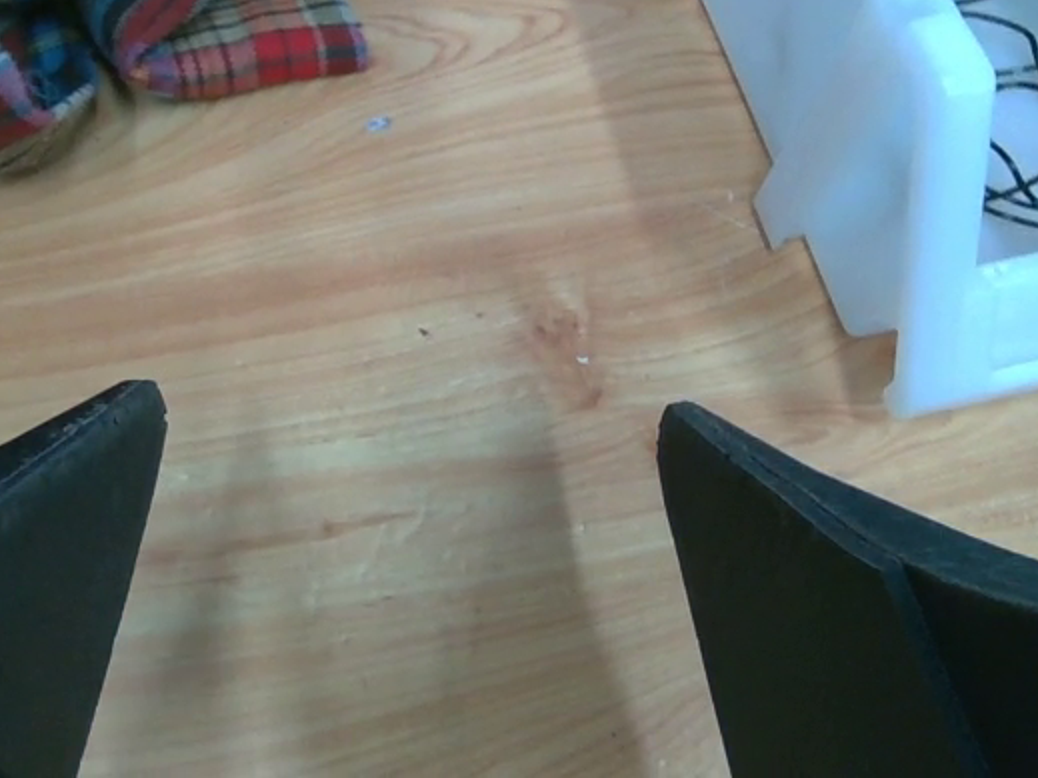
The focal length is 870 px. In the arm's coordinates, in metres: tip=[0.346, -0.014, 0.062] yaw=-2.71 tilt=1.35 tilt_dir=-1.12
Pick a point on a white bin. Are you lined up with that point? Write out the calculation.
White bin: at (1021, 317)
Where the gripper would land, going straight down: (430, 490)
Offset right in the picture ~ 0.112 m
Offset up in the picture ~ 0.021 m
Picture right, in the arm's axes = (cos(yaw), sin(yaw)) = (cos(-2.71), sin(-2.71)) = (-0.908, -0.418)
Picture up, in the arm's axes = (-sin(yaw), cos(yaw)) = (0.418, -0.908)
Move = offset right * picture right + offset up * picture up = 0.112 * (-0.908, -0.418) + 0.021 * (0.418, -0.908) = (-0.093, -0.066) m
New position = tip + move = (0.346, -0.014) + (-0.093, -0.066) = (0.253, -0.080) m
Distance to move = sqrt((-0.093)**2 + (-0.066)**2) = 0.114 m
Lined up (within 0.02 m)? 0.114 >= 0.02, so no
